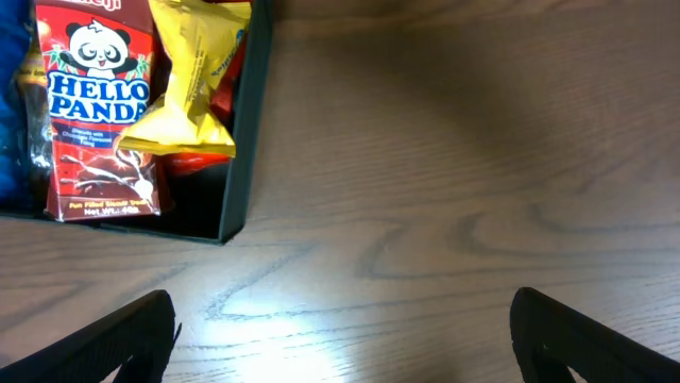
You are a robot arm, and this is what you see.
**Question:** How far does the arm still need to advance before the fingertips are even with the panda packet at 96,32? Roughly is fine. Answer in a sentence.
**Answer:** The forward distance from the fingertips along the tool axis to the panda packet at 96,32 is 15 cm.

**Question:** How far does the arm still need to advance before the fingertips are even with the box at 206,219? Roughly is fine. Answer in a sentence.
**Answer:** The forward distance from the fingertips along the tool axis to the box at 206,219 is 19 cm.

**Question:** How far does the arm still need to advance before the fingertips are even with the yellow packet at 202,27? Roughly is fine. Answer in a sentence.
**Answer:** The forward distance from the fingertips along the tool axis to the yellow packet at 202,27 is 16 cm.

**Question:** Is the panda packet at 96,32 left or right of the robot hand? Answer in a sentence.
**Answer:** To reach the panda packet at 96,32, the hand has to go left.

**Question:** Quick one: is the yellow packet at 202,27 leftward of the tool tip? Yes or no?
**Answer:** Yes.

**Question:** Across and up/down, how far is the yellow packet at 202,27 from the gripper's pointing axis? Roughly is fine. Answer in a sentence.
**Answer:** In the gripper frame, pointing the fingers straight at the yellow packet at 202,27 calls for a shift of 8 cm to the left and 7 cm up.

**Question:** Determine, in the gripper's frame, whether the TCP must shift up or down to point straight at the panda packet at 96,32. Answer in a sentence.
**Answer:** In the tool frame, the vertical direction toward the panda packet at 96,32 is up.

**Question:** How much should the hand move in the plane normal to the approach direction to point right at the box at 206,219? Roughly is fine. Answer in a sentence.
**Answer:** The sideways and vertical offset from the gripper's axis to the box at 206,219 is 11 cm to the left and 8 cm down.

